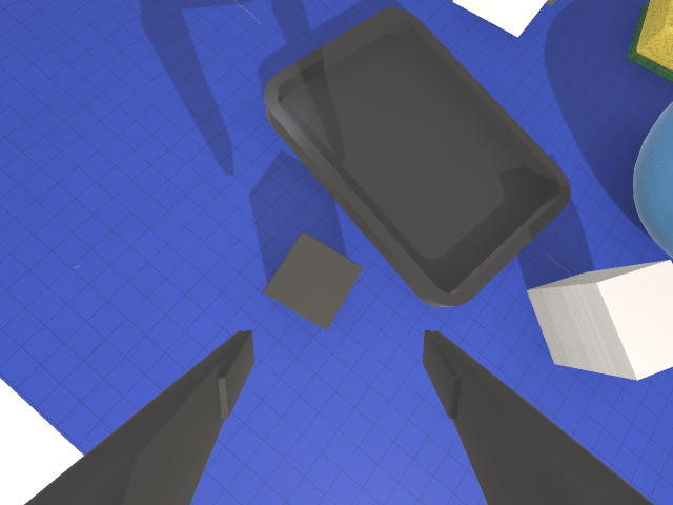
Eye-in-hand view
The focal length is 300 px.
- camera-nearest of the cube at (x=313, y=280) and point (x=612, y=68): The cube at (x=313, y=280)
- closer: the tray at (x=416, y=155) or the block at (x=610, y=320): The block
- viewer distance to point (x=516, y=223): 0.209 m
